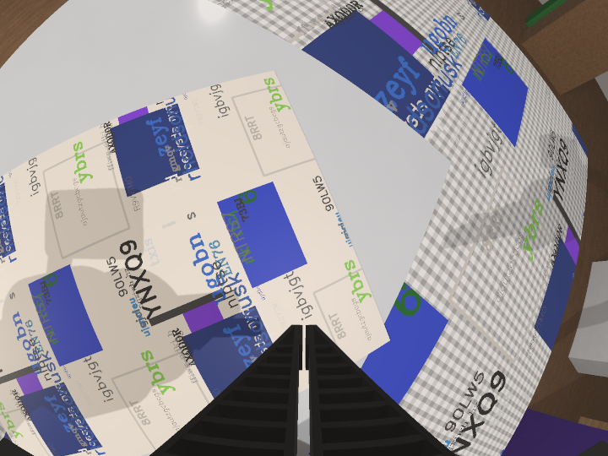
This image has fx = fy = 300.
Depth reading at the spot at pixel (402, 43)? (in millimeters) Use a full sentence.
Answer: The spot at pixel (402, 43) is at a depth of 243 mm.
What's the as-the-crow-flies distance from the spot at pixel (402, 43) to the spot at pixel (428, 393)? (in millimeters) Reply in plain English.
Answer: Straight-line distance, the spot at pixel (402, 43) to the spot at pixel (428, 393): 312 mm.
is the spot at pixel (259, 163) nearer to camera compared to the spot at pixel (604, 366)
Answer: yes
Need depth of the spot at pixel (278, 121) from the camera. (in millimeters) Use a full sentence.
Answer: The spot at pixel (278, 121) is at a depth of 194 mm.
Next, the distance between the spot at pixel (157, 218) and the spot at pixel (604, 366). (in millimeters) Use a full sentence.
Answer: The segment joining the spot at pixel (157, 218) and the spot at pixel (604, 366) has a length of 2234 mm.
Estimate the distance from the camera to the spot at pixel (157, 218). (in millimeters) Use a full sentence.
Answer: Judging by eye, the spot at pixel (157, 218) is 164 mm from the camera.
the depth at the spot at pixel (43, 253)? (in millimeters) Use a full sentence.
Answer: Looking through the camera, the spot at pixel (43, 253) is about 139 mm away.
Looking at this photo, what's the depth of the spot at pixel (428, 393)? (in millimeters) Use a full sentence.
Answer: The spot at pixel (428, 393) sits 199 mm from the camera.
